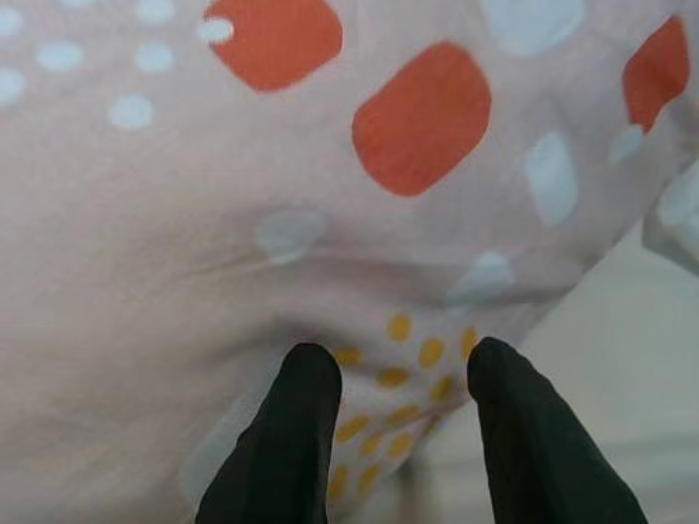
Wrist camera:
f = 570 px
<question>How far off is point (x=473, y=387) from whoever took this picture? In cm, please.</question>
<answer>10.8</answer>
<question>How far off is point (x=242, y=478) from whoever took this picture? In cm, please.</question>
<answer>6.9</answer>
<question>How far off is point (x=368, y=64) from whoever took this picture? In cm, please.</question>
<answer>11.0</answer>
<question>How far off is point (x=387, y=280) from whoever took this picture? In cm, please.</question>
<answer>11.6</answer>
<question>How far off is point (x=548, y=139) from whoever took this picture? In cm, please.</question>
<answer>13.2</answer>
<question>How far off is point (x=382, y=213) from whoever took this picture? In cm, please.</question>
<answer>11.0</answer>
